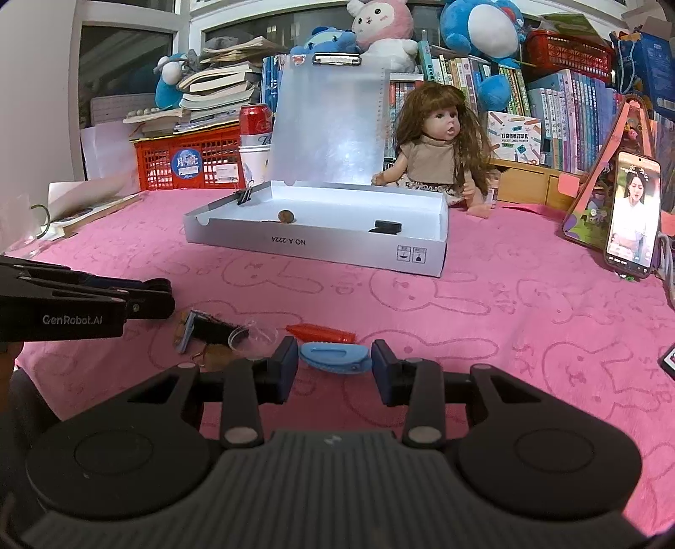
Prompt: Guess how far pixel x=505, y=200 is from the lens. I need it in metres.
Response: 0.549 meters

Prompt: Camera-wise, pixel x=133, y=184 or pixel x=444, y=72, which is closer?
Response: pixel x=444, y=72

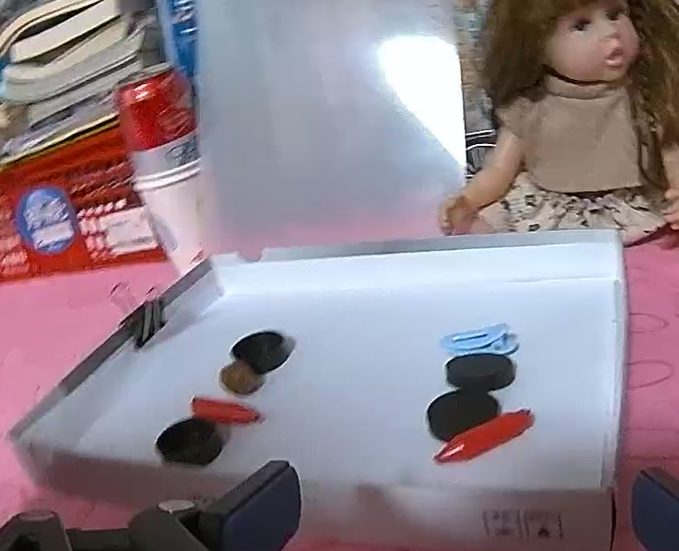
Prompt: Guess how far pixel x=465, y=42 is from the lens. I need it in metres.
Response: 0.484 meters

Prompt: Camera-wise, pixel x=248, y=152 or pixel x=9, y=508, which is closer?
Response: pixel x=9, y=508

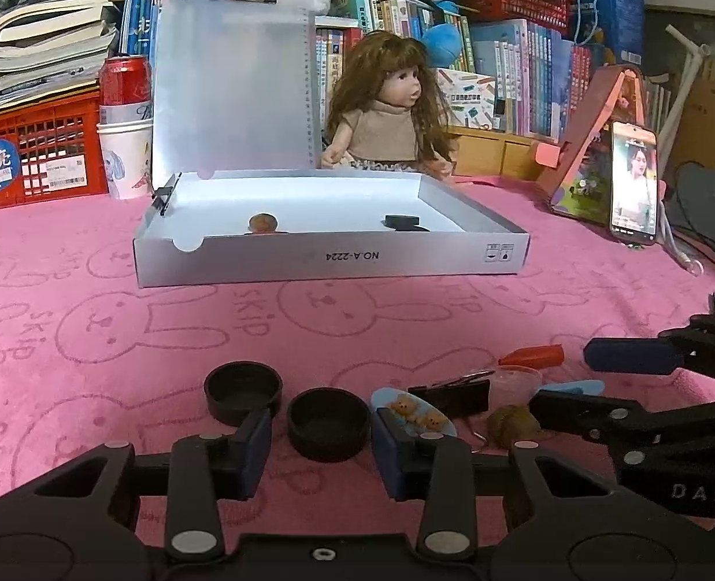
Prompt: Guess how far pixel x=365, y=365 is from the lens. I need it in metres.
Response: 0.217 meters

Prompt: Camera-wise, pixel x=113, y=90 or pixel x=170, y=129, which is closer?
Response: pixel x=113, y=90

